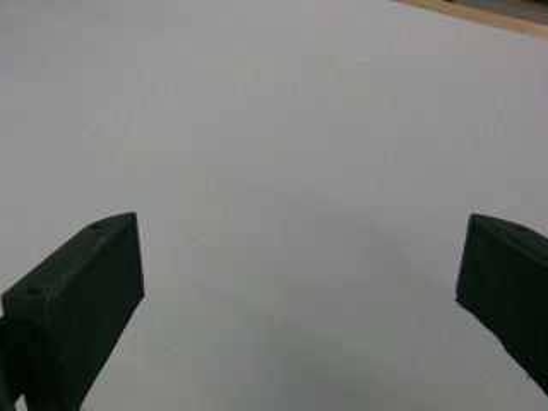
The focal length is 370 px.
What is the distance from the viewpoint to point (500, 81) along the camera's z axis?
293mm

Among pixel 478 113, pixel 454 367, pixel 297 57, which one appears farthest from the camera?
pixel 297 57

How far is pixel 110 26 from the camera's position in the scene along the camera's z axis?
29.8 cm

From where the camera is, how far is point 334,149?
0.731ft

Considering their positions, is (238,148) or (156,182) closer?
(156,182)

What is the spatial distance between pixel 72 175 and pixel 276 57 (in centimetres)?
17.5

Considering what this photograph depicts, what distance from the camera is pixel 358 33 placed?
1.072 feet

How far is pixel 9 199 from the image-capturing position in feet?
0.586

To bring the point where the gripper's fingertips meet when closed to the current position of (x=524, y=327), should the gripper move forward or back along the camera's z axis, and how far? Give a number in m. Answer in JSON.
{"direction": "back", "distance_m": 0.033}

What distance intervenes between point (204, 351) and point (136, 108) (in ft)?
0.527

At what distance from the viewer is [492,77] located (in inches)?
11.64

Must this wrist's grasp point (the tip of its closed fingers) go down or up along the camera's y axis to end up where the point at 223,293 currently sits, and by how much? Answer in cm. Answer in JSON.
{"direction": "down", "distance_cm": 3.1}

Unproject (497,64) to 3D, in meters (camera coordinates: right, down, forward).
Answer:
(0.186, -0.118, 0.312)

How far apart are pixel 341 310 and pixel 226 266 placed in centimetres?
5.3

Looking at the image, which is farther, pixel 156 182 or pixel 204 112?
pixel 204 112

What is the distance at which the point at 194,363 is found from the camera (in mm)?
137

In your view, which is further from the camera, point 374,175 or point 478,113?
point 478,113

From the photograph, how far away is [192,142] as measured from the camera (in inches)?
8.50

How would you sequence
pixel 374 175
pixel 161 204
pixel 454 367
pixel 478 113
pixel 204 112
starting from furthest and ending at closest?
pixel 478 113, pixel 204 112, pixel 374 175, pixel 161 204, pixel 454 367

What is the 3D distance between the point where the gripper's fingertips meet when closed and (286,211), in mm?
76

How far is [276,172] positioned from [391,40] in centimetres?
19.9

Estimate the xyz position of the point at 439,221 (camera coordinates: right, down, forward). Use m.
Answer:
(0.085, 0.008, 0.193)

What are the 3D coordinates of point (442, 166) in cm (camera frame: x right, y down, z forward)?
(9.9, -2.3, 22.1)

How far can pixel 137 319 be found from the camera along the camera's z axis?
0.477 ft

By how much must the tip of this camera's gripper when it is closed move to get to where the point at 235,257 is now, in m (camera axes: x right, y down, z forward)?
(-0.024, 0.017, 0.056)

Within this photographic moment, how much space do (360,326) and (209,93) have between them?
0.176m

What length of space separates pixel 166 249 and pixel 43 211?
2.55 inches
